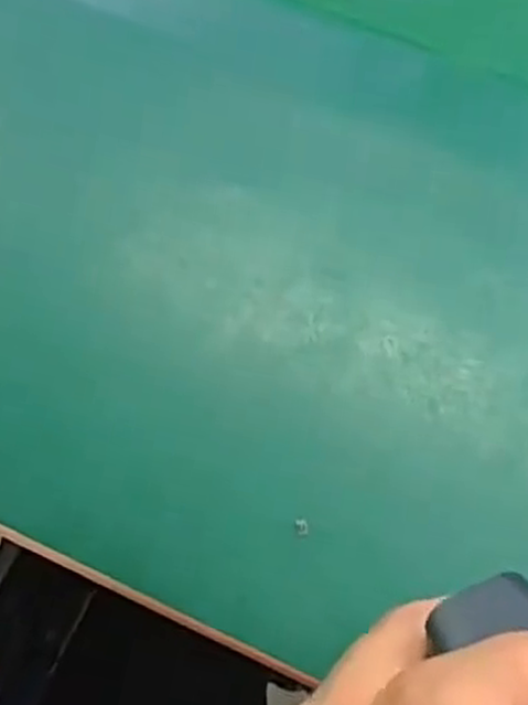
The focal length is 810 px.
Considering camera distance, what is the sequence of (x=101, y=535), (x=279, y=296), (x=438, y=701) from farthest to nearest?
(x=279, y=296) → (x=101, y=535) → (x=438, y=701)

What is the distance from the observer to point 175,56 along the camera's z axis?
1.365ft

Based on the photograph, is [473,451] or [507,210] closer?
[473,451]

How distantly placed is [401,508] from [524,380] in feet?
0.262

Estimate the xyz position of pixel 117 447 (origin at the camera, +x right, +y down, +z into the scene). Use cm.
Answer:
(-6.1, 3.9, 34.3)

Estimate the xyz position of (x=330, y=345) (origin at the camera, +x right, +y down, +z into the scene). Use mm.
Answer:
(29, -3, 358)

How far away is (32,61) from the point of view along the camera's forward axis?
414 millimetres

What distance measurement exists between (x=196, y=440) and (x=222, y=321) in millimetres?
55

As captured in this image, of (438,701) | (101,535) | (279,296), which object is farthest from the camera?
(279,296)

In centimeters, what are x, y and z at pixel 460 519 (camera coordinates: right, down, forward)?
(7.9, 6.6, 33.0)

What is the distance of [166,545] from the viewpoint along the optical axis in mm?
332

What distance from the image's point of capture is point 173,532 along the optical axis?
334 millimetres

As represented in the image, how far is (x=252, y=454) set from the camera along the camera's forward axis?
0.345 meters

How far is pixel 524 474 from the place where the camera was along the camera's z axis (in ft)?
1.114

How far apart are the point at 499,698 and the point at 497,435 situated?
0.604ft

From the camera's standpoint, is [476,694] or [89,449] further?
[89,449]

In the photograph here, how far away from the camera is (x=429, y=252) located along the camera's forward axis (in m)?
0.376

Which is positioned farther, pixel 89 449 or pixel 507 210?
pixel 507 210

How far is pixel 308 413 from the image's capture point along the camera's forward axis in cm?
34.9

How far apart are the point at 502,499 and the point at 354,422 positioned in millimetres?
67

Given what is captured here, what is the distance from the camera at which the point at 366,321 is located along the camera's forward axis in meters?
0.362

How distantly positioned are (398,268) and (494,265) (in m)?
0.045

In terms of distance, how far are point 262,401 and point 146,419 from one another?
0.166 ft
